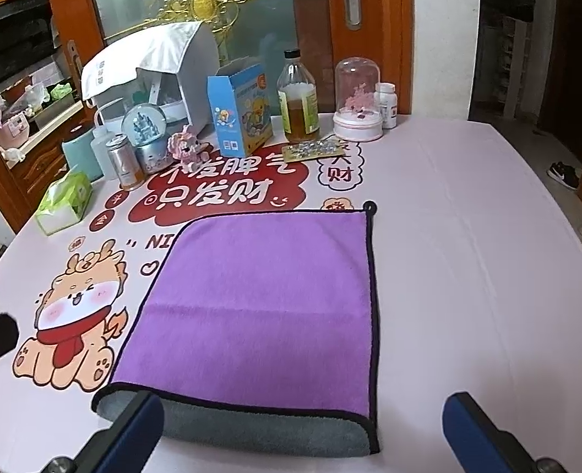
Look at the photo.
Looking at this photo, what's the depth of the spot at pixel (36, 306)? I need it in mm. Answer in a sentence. The depth is 438 millimetres.
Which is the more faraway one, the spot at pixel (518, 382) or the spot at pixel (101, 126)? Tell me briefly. The spot at pixel (101, 126), I'd say.
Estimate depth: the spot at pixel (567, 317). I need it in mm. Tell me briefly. Depth: 313 millimetres.
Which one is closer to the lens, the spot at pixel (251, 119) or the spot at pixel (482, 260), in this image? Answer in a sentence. The spot at pixel (482, 260) is closer to the camera.
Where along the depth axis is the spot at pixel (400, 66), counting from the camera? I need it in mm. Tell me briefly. 718 millimetres or so.
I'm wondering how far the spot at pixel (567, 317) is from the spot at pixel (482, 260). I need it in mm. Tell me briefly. Estimated: 144 millimetres.
